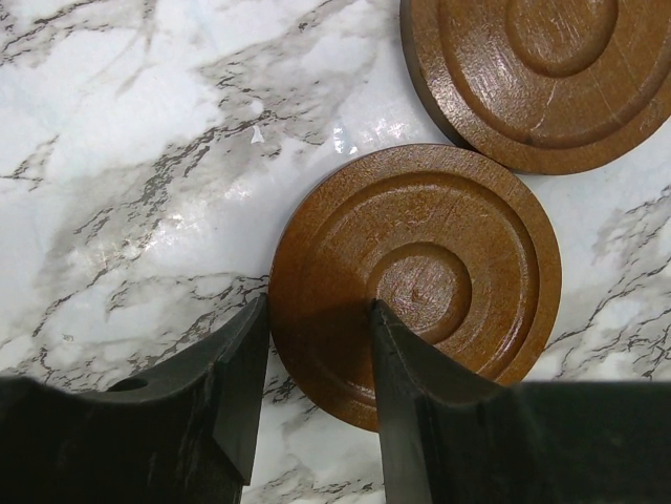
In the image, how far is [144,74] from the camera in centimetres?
13.3

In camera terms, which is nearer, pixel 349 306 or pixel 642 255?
pixel 349 306

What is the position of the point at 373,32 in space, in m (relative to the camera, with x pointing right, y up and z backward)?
(0.012, 0.077, -0.139)

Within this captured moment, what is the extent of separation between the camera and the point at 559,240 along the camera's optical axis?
0.536ft

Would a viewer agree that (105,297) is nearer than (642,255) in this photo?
Yes

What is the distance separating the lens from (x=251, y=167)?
14.3cm

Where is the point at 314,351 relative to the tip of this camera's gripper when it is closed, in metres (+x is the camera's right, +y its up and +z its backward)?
(-0.002, -0.016, -0.001)

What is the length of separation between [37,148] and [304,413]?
133mm

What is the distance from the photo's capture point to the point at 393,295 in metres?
0.151

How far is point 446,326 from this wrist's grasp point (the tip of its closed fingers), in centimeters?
4.8

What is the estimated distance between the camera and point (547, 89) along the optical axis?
14.2 cm

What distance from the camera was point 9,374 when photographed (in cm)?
14.6

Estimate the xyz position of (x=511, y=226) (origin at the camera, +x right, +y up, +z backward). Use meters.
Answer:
(0.063, 0.011, -0.149)

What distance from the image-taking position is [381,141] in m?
0.147

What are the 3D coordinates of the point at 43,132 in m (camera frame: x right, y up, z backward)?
(-0.096, 0.040, -0.132)

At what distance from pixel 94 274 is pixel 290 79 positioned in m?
0.096

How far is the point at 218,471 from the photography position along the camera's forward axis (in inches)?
3.08

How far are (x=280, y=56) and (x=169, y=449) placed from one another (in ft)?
0.406

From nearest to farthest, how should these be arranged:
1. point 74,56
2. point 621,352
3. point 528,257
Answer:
point 74,56 < point 528,257 < point 621,352

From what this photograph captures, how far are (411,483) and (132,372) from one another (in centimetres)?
12.0

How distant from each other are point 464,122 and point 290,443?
5.47 inches

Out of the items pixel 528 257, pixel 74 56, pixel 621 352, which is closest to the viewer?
pixel 74 56

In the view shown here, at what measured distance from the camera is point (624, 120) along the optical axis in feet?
0.480

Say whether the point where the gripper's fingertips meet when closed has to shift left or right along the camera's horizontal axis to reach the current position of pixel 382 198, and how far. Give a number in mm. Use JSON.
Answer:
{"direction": "right", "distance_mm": 21}

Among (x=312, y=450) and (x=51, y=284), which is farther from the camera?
(x=312, y=450)

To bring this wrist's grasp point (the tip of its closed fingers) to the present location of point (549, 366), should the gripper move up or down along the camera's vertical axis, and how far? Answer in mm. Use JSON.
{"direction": "down", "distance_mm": 28}

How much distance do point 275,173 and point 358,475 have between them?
128mm
